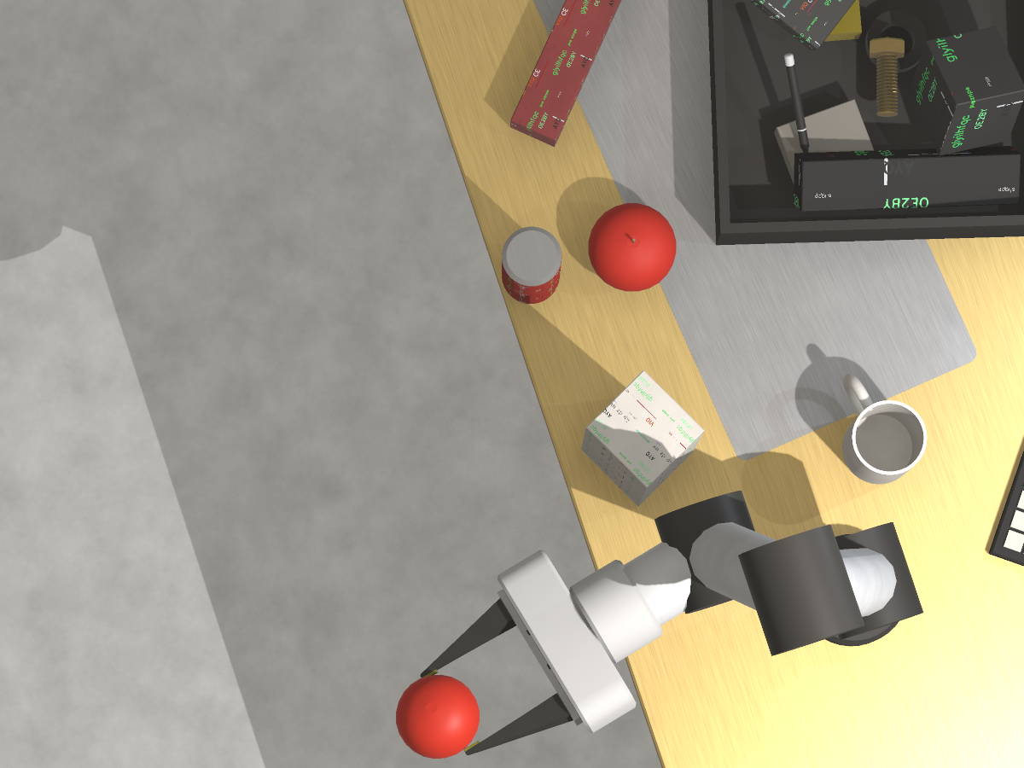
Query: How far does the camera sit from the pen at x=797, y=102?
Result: ~362 cm
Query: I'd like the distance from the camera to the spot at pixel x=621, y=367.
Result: ~366 cm
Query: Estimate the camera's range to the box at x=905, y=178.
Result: ~362 cm
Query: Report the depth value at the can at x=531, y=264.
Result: ~354 cm
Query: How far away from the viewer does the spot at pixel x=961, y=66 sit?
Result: ~358 cm
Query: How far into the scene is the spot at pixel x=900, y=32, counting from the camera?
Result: ~369 cm
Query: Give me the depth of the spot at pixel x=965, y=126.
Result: ~360 cm
